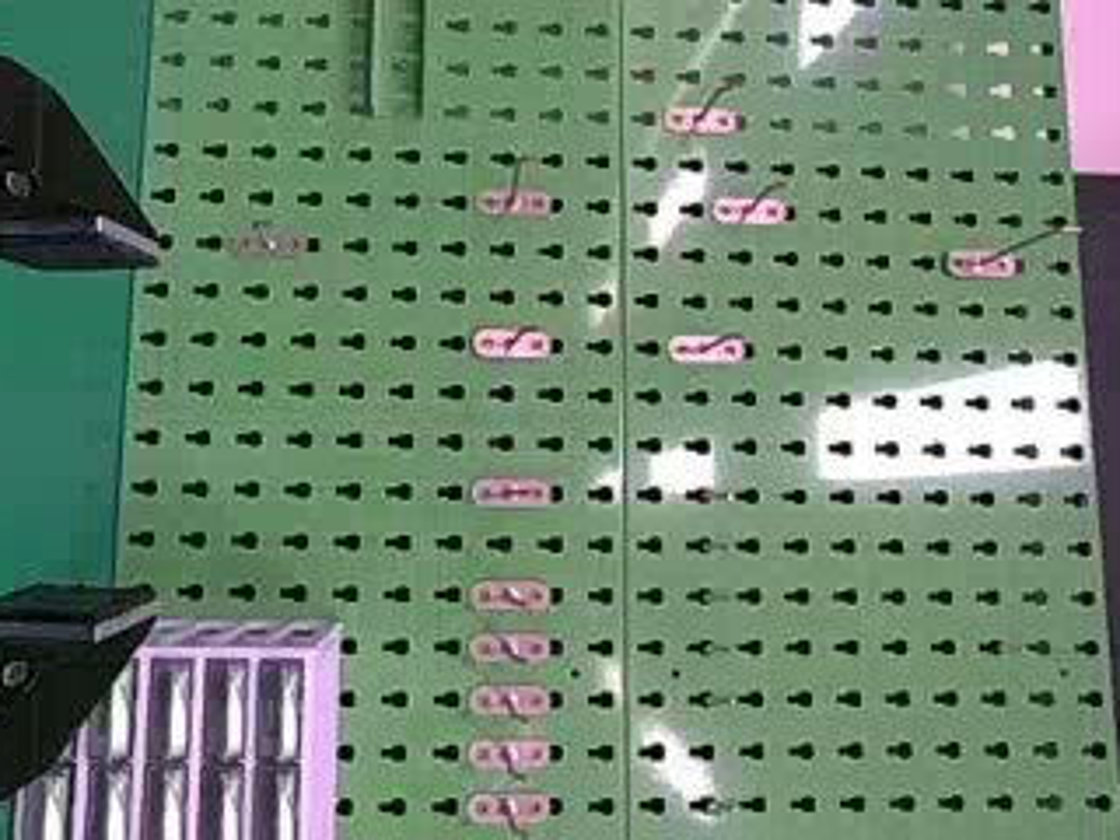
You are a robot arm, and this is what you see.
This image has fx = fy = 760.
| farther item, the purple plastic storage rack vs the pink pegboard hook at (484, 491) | The pink pegboard hook. |
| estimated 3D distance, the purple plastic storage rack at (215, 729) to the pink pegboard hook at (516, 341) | 17.4 in. |
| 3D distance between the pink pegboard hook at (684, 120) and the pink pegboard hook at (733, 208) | 4.3 in. |
